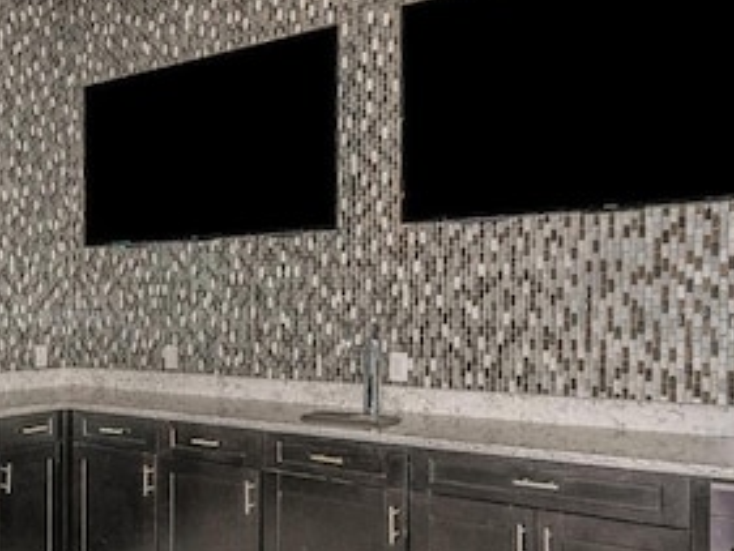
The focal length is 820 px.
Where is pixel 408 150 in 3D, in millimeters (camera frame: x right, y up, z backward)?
(158, 534, -3684)

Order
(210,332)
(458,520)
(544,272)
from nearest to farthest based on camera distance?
(458,520), (544,272), (210,332)

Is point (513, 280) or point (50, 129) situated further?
point (50, 129)

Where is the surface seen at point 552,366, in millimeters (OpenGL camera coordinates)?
(693, -363, -3342)

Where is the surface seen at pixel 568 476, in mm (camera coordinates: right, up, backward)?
(620, -647, -2731)

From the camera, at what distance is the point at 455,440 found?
115 inches

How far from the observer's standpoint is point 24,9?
14.4 feet

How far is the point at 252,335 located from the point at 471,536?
62.6 inches

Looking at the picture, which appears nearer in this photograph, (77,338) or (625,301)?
(625,301)

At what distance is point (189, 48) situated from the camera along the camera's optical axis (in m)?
4.27

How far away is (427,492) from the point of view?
9.67 ft

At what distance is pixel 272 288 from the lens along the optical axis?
3975mm

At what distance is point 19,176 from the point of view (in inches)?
172

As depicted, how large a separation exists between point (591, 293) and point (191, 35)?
2388mm

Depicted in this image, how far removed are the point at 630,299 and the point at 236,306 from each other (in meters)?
1.81

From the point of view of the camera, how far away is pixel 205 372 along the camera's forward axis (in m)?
4.13

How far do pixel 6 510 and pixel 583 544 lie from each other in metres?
2.42

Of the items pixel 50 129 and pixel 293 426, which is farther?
pixel 50 129

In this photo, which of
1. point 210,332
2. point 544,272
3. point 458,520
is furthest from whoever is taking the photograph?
point 210,332

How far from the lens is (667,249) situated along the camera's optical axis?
3.21m

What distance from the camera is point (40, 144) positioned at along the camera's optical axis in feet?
14.7

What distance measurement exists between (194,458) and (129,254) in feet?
4.76

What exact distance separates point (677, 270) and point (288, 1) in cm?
211
